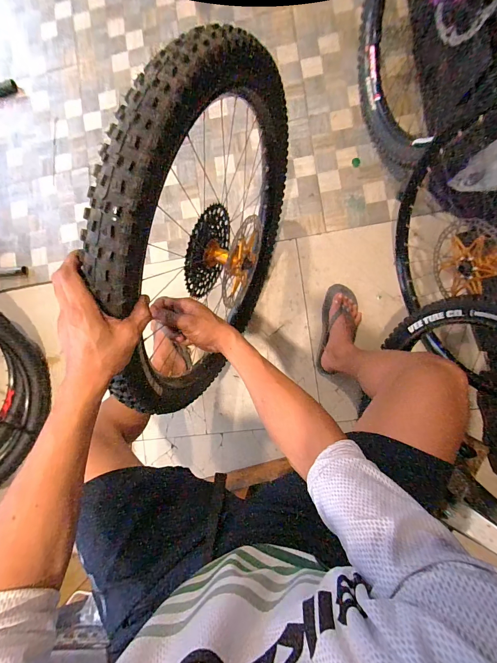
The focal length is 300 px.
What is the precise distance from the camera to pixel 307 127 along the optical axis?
3.358ft

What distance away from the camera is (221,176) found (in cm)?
103.3

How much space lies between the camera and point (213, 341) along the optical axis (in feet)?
1.645

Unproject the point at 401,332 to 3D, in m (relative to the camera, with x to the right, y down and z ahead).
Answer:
(0.393, 0.002, 0.773)

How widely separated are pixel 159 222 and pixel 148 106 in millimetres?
813

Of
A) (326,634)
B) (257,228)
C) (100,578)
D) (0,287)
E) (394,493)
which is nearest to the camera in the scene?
(326,634)

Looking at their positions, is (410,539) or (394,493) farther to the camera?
(394,493)

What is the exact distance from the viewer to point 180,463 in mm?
1024

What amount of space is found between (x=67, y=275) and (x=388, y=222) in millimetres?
921

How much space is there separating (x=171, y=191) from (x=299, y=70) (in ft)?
1.973

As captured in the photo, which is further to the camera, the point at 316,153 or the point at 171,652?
the point at 316,153

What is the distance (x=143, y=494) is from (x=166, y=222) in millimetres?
882

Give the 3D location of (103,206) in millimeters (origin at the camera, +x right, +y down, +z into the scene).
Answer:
(-154, -133, 319)

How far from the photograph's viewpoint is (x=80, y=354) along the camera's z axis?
337 millimetres

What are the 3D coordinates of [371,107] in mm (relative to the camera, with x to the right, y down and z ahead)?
(383, -701, 943)

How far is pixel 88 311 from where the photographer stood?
1.093 ft

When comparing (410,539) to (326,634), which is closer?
(326,634)

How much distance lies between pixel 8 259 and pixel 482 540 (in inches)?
67.09

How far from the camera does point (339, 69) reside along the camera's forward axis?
1.010m

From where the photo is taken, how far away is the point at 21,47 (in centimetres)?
116.1

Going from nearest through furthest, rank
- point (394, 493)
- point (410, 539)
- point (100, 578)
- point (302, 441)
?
1. point (410, 539)
2. point (394, 493)
3. point (302, 441)
4. point (100, 578)

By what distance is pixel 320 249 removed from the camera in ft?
3.211

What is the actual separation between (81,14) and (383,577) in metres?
1.785
